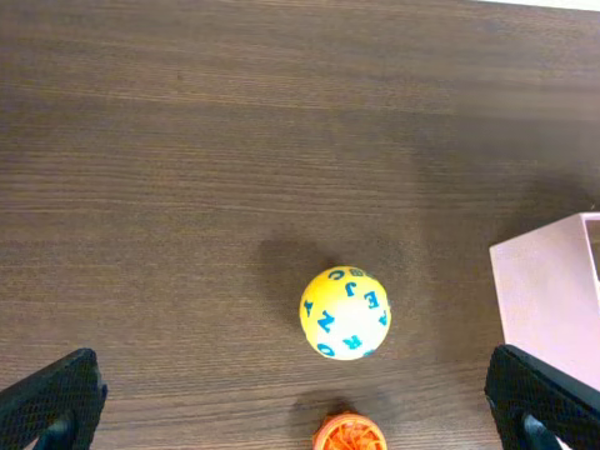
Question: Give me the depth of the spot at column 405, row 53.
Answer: 420 mm.

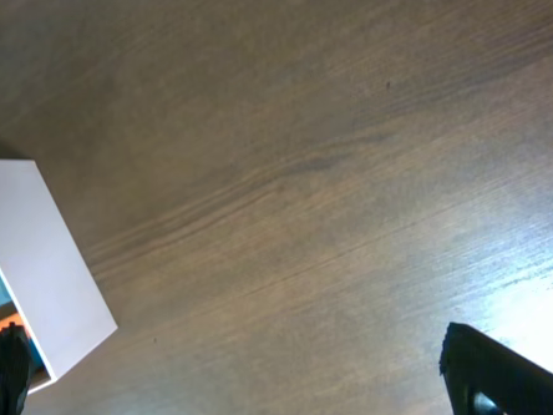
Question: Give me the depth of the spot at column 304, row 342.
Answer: 372 mm.

